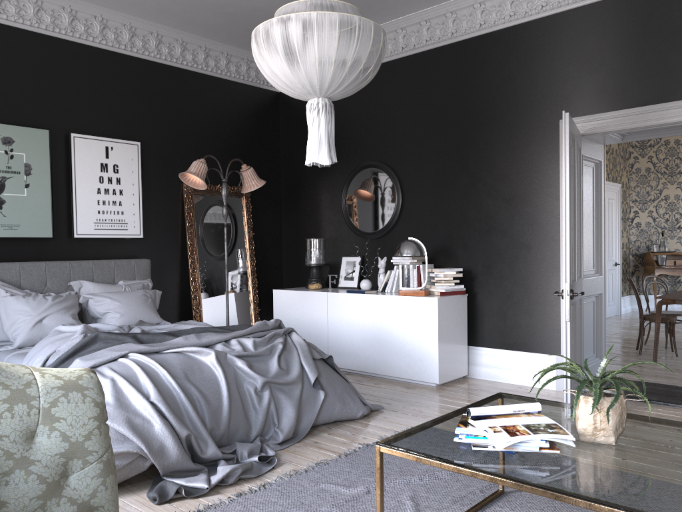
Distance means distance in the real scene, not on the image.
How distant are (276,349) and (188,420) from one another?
39.4 inches

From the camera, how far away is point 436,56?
637cm

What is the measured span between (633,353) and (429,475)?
16.5ft

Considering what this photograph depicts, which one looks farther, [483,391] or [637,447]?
[483,391]

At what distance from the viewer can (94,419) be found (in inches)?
79.1

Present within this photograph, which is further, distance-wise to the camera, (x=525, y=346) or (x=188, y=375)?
(x=525, y=346)

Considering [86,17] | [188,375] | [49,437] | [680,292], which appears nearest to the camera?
[49,437]

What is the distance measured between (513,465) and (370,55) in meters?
2.22

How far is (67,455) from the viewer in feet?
6.32

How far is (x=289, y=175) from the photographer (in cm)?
799

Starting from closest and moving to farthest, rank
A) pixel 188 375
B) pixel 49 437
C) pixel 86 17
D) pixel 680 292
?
1. pixel 49 437
2. pixel 188 375
3. pixel 86 17
4. pixel 680 292

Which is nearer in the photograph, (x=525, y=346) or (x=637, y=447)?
(x=637, y=447)

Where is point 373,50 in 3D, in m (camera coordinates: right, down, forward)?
(0.18, -1.19, 3.25)

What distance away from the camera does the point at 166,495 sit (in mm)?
3238

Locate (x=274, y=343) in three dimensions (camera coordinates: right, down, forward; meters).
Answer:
(-0.51, 0.57, 4.51)

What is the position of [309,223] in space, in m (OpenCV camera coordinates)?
(-0.42, -0.58, 7.77)

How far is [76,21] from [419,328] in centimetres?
464

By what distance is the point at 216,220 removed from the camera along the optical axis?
7.24 metres

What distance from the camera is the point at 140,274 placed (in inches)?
252

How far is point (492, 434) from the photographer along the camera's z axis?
2219 millimetres

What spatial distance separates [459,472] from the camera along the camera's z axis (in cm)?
218

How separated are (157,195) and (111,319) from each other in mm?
1749

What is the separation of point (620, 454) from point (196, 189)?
5782 millimetres
